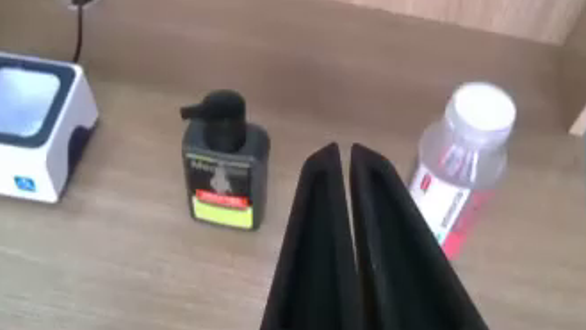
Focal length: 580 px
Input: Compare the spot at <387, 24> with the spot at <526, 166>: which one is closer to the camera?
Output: spot at <526, 166>
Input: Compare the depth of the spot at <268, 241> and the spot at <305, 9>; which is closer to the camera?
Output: spot at <268, 241>
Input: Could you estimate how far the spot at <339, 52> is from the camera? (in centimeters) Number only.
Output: 68.4
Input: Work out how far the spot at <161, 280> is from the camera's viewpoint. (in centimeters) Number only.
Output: 47.7
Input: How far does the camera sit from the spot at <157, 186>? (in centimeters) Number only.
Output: 53.9
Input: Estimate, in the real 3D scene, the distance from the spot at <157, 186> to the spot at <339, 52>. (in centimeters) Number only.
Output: 27.4
